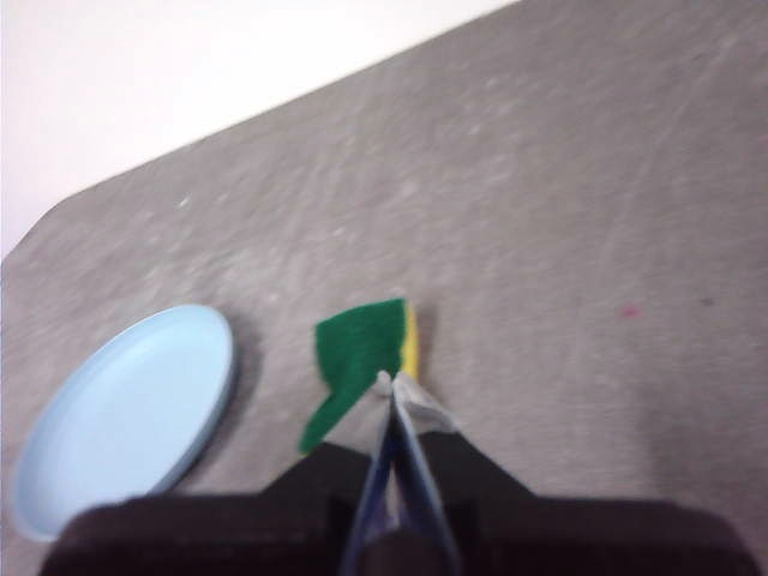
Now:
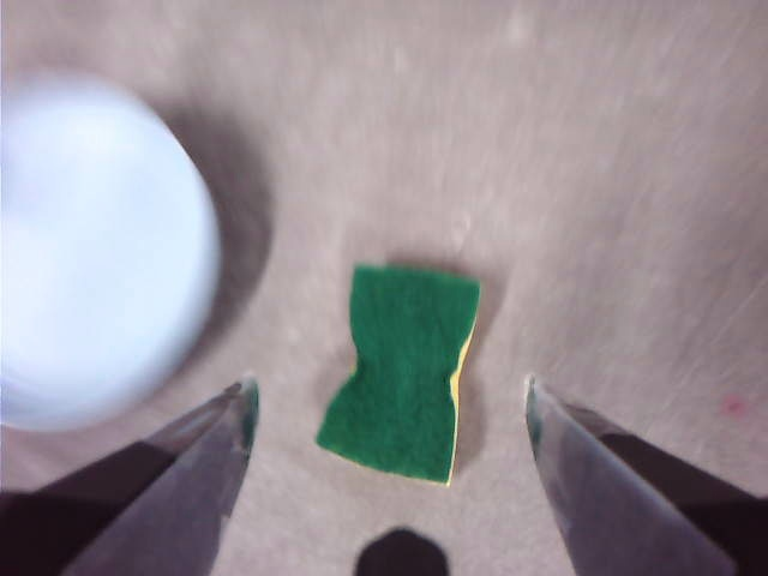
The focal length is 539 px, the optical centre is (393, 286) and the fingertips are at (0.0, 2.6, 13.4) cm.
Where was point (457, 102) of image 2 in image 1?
[379, 235]
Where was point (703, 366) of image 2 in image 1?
[595, 298]
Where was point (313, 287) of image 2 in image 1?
[297, 377]
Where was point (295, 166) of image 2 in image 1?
[276, 312]
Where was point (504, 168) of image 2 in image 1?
[417, 254]
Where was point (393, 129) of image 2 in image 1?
[340, 265]
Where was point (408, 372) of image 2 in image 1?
[360, 368]
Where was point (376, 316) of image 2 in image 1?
[332, 347]
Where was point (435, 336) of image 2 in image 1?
[377, 339]
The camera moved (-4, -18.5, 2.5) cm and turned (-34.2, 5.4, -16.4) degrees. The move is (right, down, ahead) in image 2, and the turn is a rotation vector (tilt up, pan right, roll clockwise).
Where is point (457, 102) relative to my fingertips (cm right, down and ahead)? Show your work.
Same point in image 1: (379, 235)
Lens distortion: small
Corrected for the turn = (379, 235) rotated by (34.2, -5.4, 16.4) degrees = (391, -168)
Shift in y = -168 - 102 = -270 px
Pixels from centre = -168 - 286 = -454 px
Depth = (focal length * move down - pixels from centre * move ahead) / shift = (539 * (-18.5) - (-454) * 2.5) / (-270) = (-9971.5 - (-1135)) / (-270) = -8836.5 / (-270) = 32.7 cm
Right of the camera = (x - centre x) * depth / focal length = (457 - 393) * 32.7 / 539 = 3.9 cm
Down from the camera = (y - centre y) * depth / focal length = (102 - 286) * 32.7 / 539 = -11.2 cm
From the fingertips = (right, down, depth) - fingertips = (3.9, -11.2, 32.7) - (0.0, 2.6, 13.4) = (3.9, -13.8, 19.3) cm
Would closing now pinch that exact spot? no
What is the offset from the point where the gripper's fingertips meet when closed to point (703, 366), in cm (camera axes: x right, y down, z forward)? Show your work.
Same point in image 1: (595, 298)
Lens distortion: small
Corrected for the turn = (595, 298) rotated by (34.2, -5.4, 16.4) degrees = (601, 11)
Shift in y = 11 - 366 = -355 px
Pixels from centre = 11 - 286 = -275 px
Depth = (focal length * move down - pixels from centre * move ahead) / shift = (539 * (-18.5) - (-275) * 2.5) / (-355) = (-9971.5 - (-687.5)) / (-355) = -9284 / (-355) = 26.2 cm
Right of the camera = (x - centre x) * depth / focal length = (703 - 393) * 26.2 / 539 = 15.1 cm
Down from the camera = (y - centre y) * depth / focal length = (366 - 286) * 26.2 / 539 = 3.9 cm
From the fingertips = (right, down, depth) - fingertips = (15.1, 3.9, 26.2) - (0.0, 2.6, 13.4) = (15.1, 1.3, 12.8) cm
Would closing now pinch that exact spot? no
